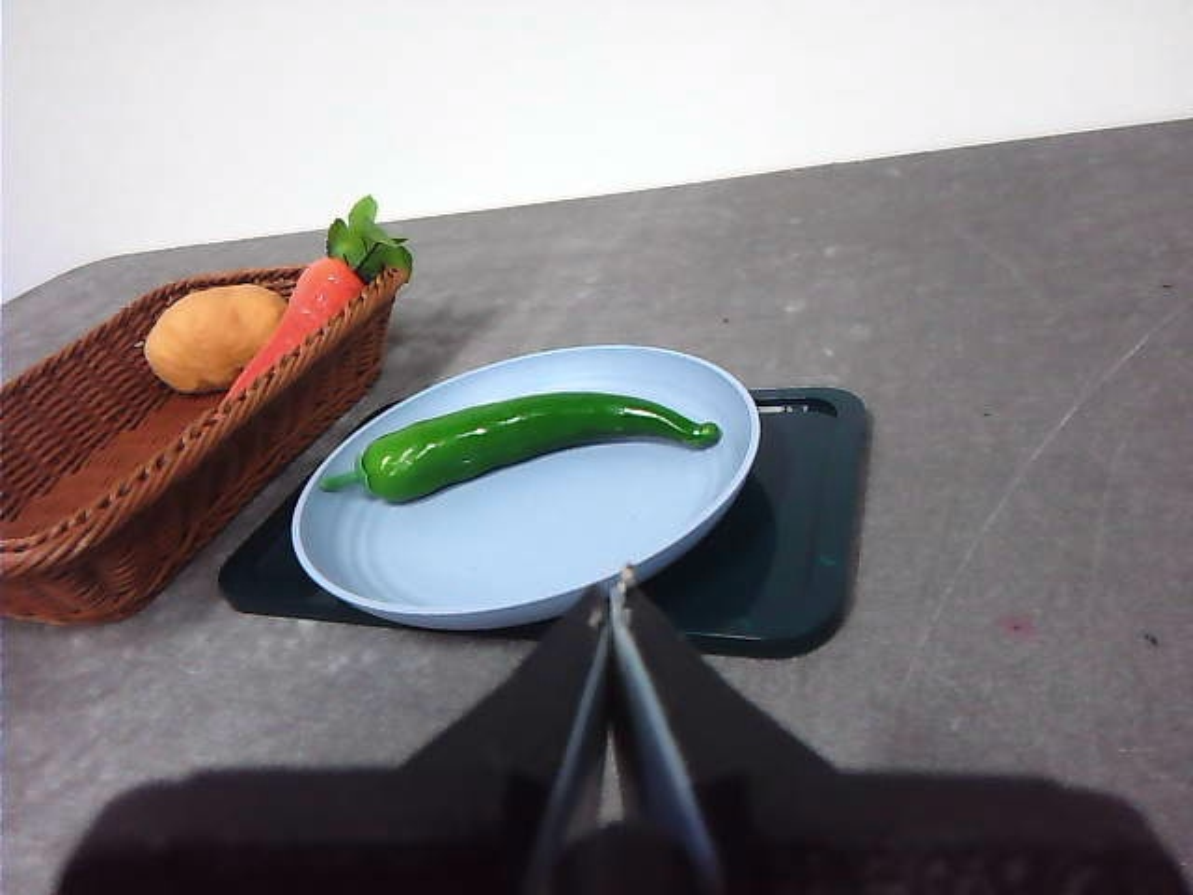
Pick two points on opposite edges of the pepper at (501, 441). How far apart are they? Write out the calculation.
Actual span ≈ 14.7 cm
Edge pixels: (352, 469), (673, 410)
Apparent span = √((673 - 352)² + (469 - 410)²) = 326 px
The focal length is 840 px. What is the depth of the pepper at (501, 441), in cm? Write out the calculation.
Depth = focal length × actual span / apparent span = 840 × 14.7 / 326 = 37.9 cm
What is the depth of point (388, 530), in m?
0.372
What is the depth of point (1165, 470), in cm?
31.1
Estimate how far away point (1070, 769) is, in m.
0.224
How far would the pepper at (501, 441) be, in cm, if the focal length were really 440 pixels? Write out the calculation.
Depth = focal length × actual span / apparent span = 440 × 14.7 / 326 = 19.8 cm
